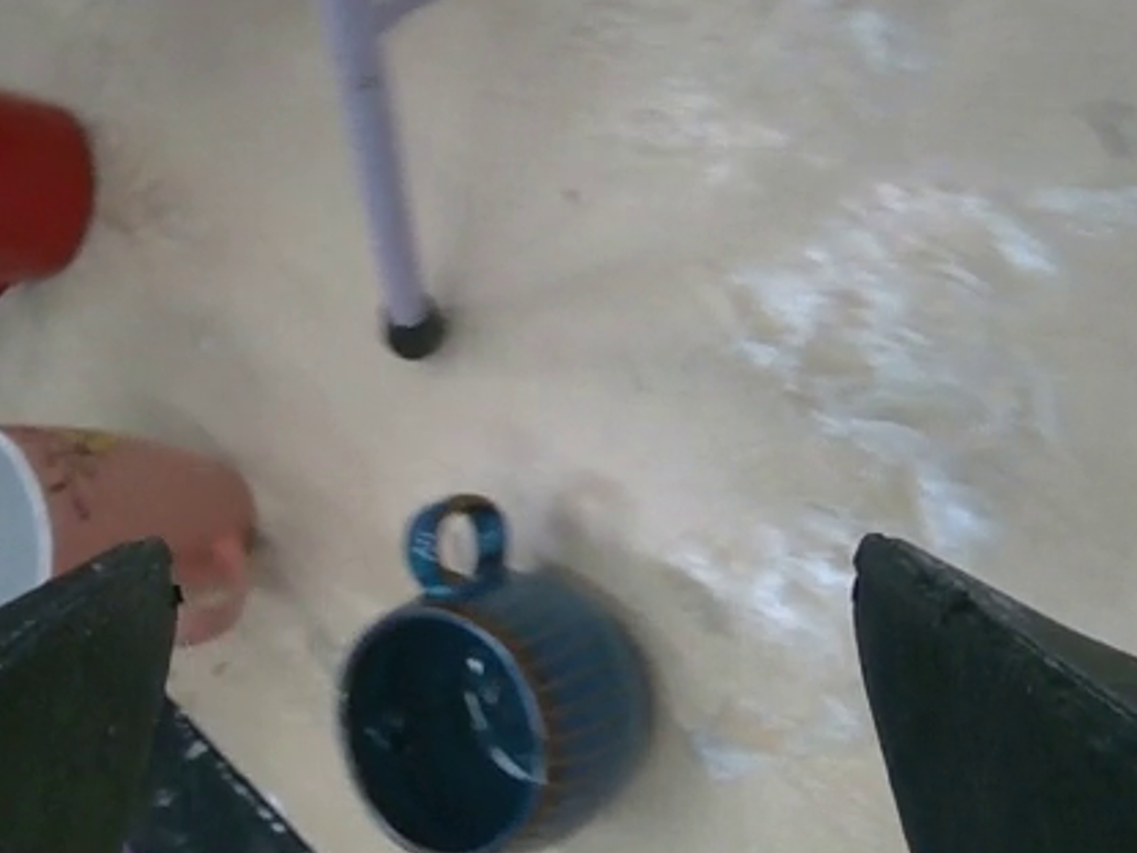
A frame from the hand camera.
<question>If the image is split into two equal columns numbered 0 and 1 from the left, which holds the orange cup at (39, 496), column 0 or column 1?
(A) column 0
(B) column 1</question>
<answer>A</answer>
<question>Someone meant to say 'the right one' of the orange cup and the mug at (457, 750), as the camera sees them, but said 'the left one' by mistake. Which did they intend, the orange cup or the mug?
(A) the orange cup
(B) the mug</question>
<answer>B</answer>
